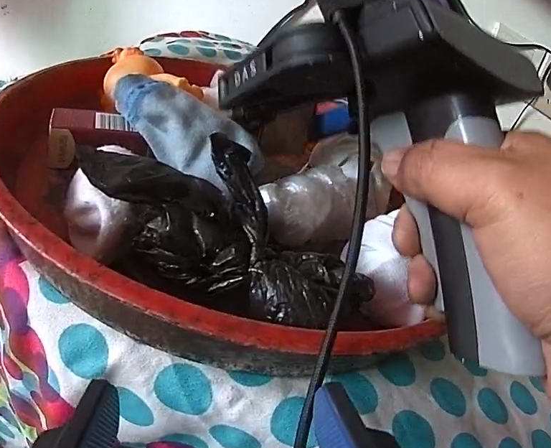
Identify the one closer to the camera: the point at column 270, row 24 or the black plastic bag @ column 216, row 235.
black plastic bag @ column 216, row 235
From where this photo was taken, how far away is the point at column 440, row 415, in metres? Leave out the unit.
0.196
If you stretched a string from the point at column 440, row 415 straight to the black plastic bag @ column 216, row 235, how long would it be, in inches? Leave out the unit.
5.6
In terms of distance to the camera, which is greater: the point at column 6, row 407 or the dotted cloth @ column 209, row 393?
point at column 6, row 407
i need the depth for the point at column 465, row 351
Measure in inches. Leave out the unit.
5.7
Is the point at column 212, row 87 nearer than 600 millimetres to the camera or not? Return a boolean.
True
